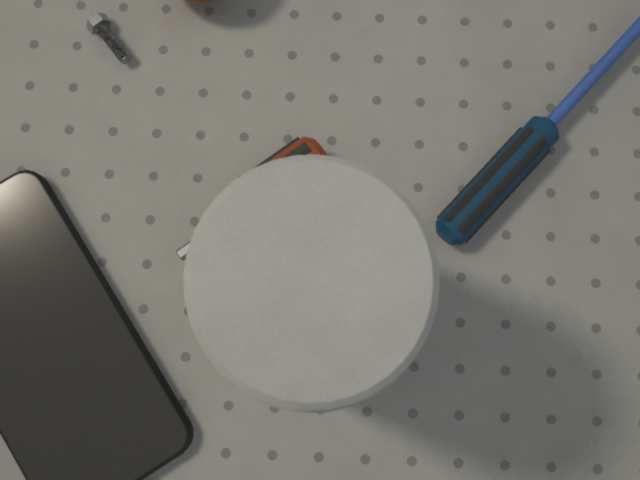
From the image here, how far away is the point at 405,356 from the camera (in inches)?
6.54

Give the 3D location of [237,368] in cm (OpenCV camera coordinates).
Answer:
(-2.0, 3.1, 16.5)

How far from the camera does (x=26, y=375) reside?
0.959ft

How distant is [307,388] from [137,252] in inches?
6.55

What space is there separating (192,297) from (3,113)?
0.662 feet

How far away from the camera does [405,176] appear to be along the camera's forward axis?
313 millimetres

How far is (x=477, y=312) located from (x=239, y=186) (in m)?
0.17

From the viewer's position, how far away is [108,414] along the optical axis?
290 mm

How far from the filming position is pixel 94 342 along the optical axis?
0.29 m

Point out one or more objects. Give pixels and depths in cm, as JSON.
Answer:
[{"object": "bolt", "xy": [107, 35], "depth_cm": 31.3}]

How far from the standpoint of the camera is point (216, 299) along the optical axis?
16.8 cm

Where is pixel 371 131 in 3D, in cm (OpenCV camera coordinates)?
(2.4, -5.1, 31.6)

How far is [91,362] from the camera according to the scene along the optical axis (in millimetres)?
293

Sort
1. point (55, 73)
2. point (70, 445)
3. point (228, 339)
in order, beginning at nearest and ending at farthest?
point (228, 339)
point (70, 445)
point (55, 73)

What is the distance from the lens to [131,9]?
1.059ft

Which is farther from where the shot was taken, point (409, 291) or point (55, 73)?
point (55, 73)

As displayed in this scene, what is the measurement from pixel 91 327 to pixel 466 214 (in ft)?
0.56
